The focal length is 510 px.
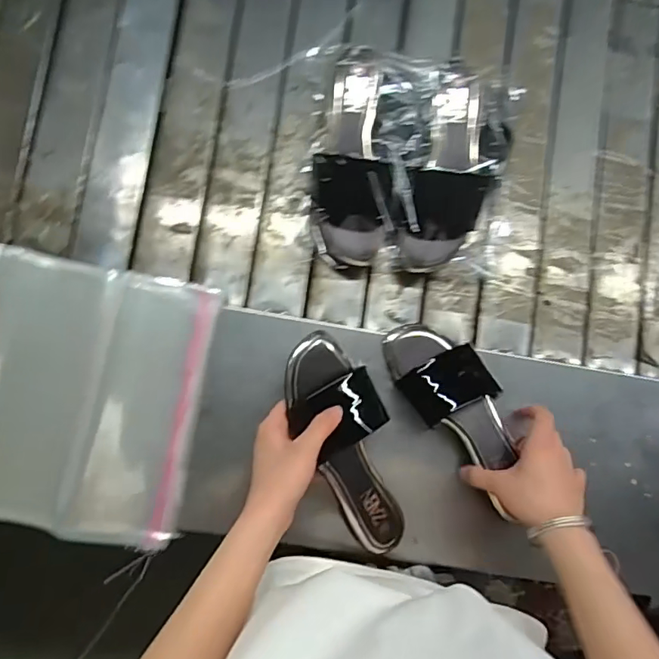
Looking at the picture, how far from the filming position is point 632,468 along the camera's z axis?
0.564 m

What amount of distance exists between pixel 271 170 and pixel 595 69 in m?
0.426

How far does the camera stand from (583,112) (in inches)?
25.12

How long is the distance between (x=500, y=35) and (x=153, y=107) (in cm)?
43.1

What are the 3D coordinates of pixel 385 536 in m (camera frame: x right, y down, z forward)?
(0.057, 0.211, 0.524)

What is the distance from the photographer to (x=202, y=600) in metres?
0.366

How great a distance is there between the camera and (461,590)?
37.1cm

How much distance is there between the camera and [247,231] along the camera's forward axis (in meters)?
0.583

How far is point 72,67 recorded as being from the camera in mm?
583

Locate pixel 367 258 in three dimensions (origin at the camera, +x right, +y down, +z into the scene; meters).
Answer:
(0.041, -0.077, 0.559)

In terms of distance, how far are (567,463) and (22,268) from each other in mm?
573

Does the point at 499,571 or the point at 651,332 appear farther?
the point at 651,332

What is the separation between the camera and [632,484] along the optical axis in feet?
1.855

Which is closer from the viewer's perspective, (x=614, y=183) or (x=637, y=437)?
(x=637, y=437)

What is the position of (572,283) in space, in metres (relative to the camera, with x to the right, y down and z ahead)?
(0.291, -0.055, 0.615)

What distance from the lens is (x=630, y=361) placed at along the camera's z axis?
1.991 feet

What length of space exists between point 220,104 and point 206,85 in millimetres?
28

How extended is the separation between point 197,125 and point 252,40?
4.85 inches

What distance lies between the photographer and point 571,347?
604 millimetres

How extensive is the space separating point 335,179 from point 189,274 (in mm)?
193
